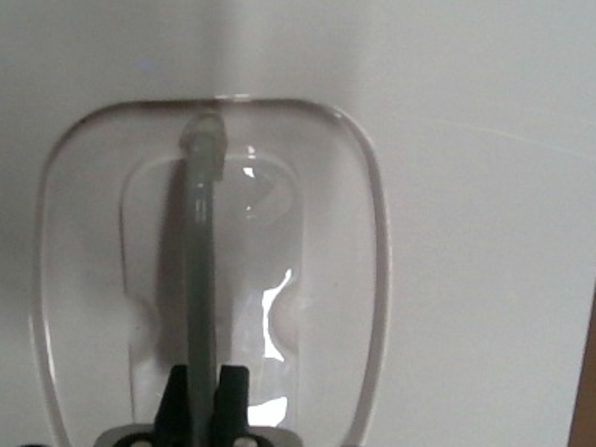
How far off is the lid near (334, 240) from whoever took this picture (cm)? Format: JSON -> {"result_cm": 21.9}
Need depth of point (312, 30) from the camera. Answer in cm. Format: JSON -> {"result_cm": 19.8}
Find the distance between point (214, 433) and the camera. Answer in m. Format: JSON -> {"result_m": 0.130}
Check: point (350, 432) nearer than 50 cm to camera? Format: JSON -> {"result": true}
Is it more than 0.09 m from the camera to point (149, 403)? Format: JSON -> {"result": true}
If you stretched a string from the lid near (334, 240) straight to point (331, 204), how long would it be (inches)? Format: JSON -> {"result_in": 0.5}
